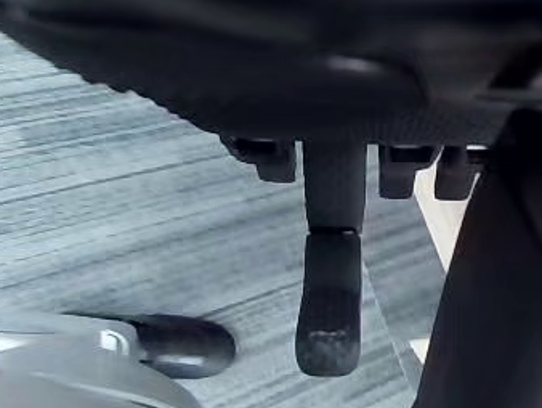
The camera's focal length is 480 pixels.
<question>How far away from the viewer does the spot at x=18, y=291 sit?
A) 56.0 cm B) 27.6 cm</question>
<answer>A)</answer>
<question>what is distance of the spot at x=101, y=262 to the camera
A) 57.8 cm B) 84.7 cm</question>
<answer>A)</answer>
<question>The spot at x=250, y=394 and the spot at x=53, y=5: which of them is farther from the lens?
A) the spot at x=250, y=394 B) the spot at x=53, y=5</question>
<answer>A)</answer>
